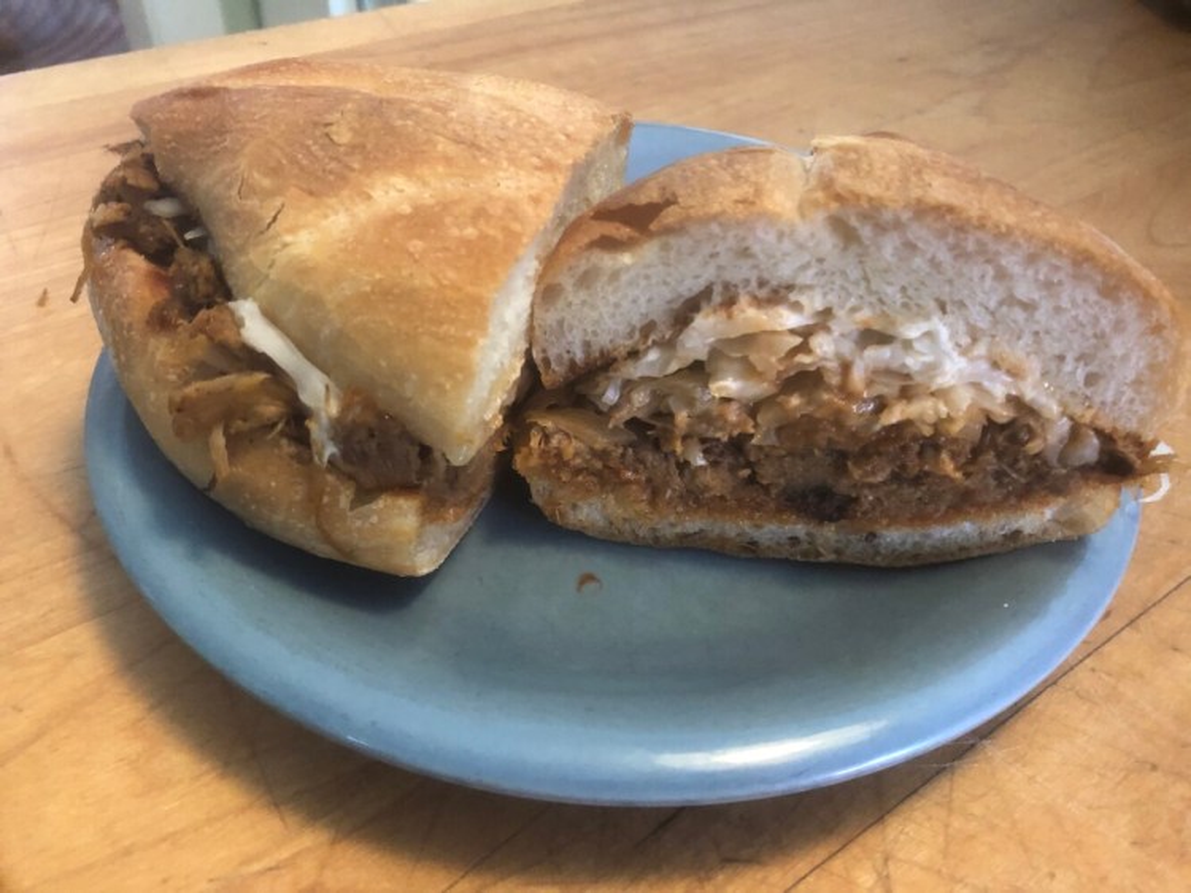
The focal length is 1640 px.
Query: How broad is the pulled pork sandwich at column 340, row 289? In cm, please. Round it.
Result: 10
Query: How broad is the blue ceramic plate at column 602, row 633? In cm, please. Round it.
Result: 19
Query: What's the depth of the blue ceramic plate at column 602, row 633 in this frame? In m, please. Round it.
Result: 0.35
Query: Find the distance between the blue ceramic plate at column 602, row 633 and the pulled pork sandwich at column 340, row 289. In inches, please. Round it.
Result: 4
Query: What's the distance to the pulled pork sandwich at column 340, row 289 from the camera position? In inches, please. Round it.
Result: 13
